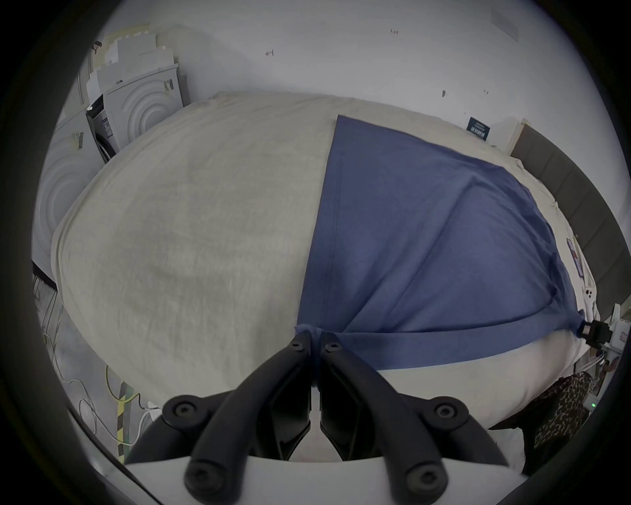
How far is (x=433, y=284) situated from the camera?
0.470ft

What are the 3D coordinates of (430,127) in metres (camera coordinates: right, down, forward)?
(0.425, -0.468, 0.500)

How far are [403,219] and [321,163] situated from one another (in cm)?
13.9

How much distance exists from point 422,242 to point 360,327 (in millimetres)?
108

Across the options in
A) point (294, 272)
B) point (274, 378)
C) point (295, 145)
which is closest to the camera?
point (274, 378)

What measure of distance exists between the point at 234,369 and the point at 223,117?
599 millimetres

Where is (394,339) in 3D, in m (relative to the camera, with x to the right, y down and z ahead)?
(0.056, 0.061, 0.115)

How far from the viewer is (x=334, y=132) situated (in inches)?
12.15

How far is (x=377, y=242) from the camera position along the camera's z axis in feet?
0.54

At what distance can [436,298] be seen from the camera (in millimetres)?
136

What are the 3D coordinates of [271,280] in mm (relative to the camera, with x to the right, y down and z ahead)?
(-34, 22, 142)

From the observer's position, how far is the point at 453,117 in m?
0.70

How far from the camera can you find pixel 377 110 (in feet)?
1.74

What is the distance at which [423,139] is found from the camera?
0.37 meters

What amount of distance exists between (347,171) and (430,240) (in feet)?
0.45

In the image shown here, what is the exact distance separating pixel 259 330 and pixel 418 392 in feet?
0.41

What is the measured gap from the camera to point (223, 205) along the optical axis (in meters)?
0.19

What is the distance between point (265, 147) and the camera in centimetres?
27.3

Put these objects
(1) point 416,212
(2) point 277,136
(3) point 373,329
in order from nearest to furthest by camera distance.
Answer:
(3) point 373,329 < (1) point 416,212 < (2) point 277,136

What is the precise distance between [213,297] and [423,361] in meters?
0.17

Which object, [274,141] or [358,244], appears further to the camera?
[274,141]

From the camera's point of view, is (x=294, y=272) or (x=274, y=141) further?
(x=274, y=141)
